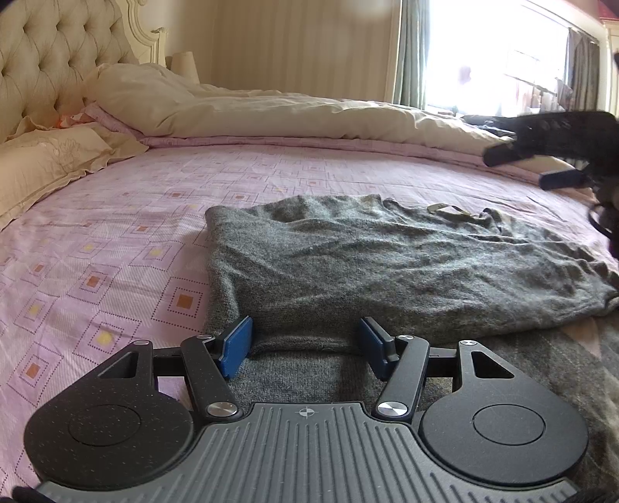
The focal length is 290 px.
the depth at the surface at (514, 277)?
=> 18.5 centimeters
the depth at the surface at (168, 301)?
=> 16.2 centimeters
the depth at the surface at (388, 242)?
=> 20.5 centimeters
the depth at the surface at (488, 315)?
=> 14.6 centimeters
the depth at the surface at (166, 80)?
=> 69.7 centimeters
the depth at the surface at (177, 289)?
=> 17.1 centimeters
